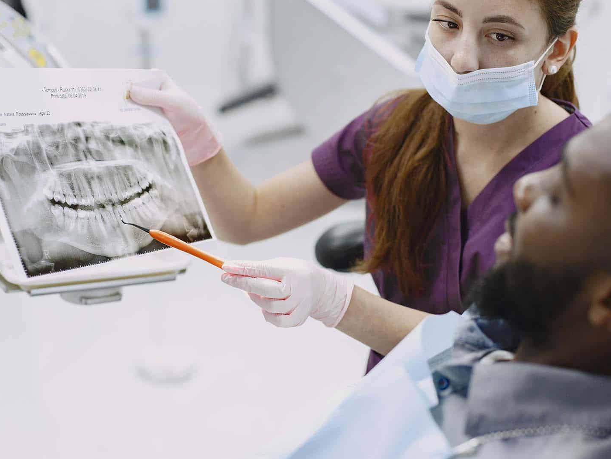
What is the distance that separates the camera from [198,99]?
13.5 ft

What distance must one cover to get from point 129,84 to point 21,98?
17 cm

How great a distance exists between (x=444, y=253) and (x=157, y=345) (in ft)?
3.92

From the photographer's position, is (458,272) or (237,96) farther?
(237,96)

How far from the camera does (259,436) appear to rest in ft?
6.40

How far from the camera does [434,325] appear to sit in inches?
36.9

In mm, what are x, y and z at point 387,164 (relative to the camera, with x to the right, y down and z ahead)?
(145, -114, 1282)

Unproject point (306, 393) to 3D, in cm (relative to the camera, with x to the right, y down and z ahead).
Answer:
(0, 48, 213)

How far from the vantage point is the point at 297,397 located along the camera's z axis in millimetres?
2115

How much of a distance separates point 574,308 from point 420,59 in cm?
64

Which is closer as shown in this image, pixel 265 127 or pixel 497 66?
pixel 497 66

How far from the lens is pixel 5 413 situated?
6.43ft

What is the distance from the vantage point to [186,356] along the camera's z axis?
2186mm

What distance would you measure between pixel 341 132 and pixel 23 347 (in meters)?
1.37

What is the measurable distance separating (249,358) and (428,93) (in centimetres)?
126

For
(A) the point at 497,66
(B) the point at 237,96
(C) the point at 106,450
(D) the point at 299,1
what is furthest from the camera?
(B) the point at 237,96

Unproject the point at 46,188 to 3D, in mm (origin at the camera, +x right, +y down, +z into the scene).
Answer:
(-359, -57, 1002)

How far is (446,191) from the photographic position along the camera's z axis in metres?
1.23

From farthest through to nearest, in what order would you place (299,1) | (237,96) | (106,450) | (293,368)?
(237,96)
(299,1)
(293,368)
(106,450)

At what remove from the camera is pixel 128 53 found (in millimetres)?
4160

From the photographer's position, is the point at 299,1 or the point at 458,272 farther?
the point at 299,1

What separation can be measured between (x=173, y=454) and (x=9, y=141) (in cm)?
112

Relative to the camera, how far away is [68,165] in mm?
1032
